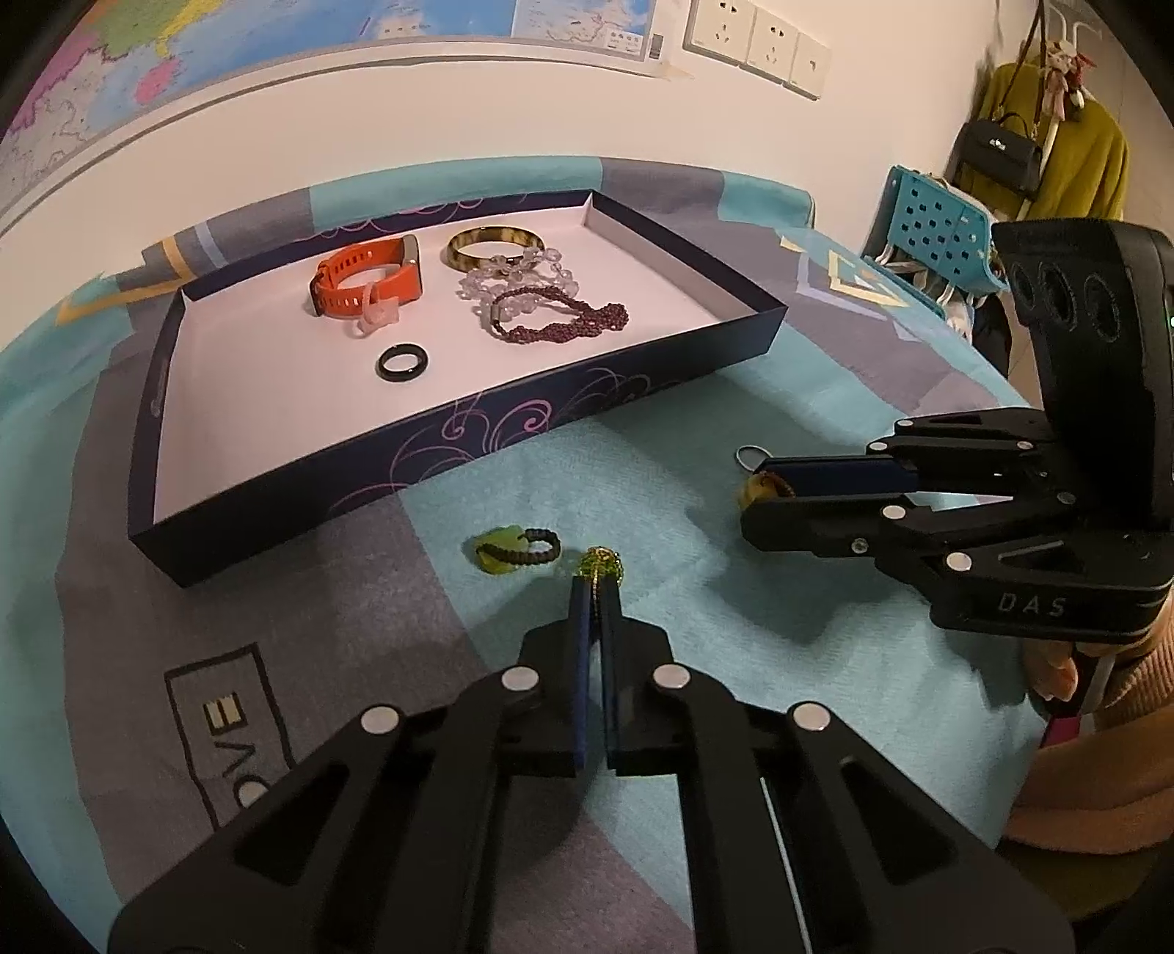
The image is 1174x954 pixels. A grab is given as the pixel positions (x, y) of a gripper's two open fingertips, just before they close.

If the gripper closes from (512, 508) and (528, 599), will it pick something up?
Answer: Yes

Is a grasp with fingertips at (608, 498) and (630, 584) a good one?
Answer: No

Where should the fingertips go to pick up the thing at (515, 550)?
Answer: [[497, 499], [542, 608]]

